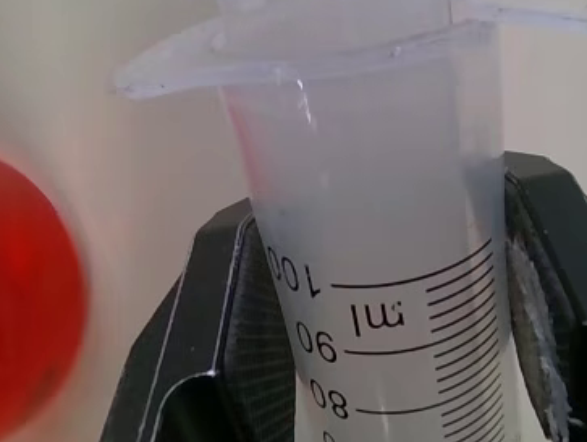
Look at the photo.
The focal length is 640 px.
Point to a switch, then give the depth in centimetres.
Can't see any switch.
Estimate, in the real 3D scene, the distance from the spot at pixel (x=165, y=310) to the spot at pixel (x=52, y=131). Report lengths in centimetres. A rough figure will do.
9 centimeters.
